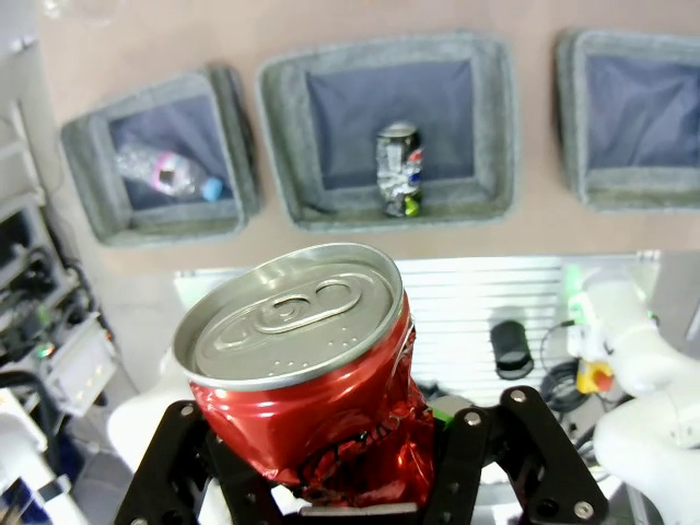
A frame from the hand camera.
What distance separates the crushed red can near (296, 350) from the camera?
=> ~93 millimeters.
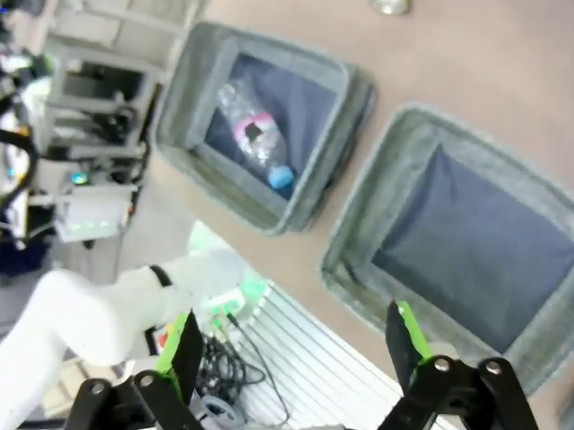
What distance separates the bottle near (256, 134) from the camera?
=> ~441 millimeters.
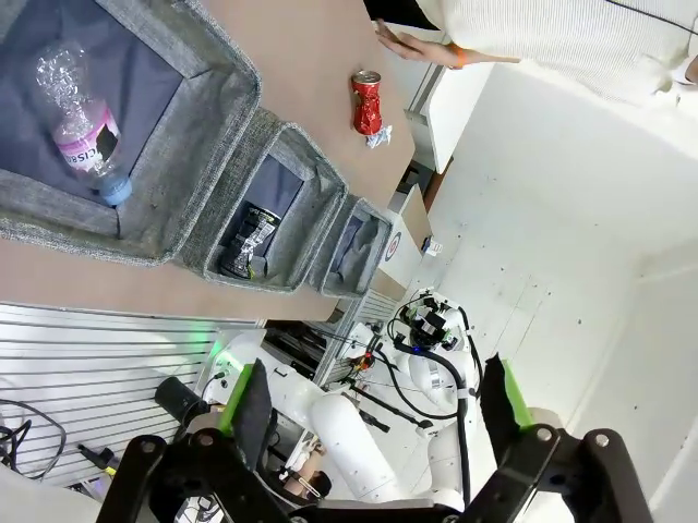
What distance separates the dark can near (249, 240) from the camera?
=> ~556 millimeters.
